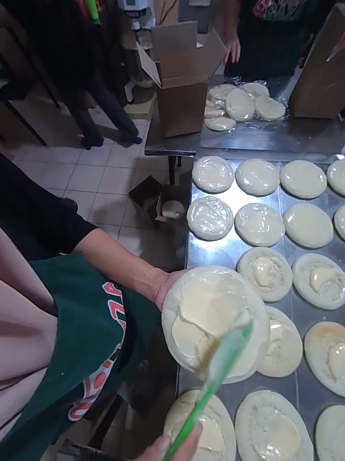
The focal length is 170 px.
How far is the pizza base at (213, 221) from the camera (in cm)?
55.9
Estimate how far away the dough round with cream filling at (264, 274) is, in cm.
49.7
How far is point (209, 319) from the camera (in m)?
0.235
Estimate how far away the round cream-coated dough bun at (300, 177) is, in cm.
59.5
